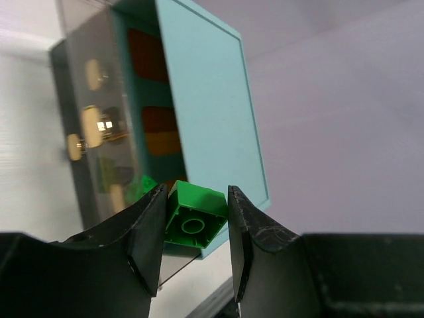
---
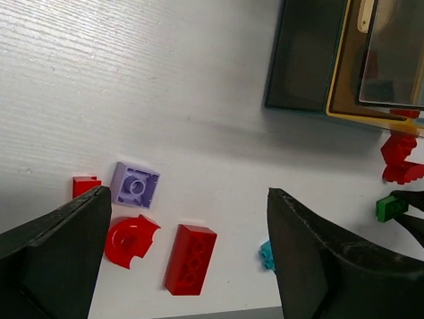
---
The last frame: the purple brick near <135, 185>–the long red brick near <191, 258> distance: 9 cm
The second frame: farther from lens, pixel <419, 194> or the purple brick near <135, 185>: Pixel <419, 194>
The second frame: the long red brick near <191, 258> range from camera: 33 cm
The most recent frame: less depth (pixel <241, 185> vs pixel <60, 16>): Pixel <60, 16>
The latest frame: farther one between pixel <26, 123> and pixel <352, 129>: Pixel <352, 129>
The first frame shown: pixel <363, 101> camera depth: 75 cm
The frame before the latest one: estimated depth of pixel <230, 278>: 78 cm
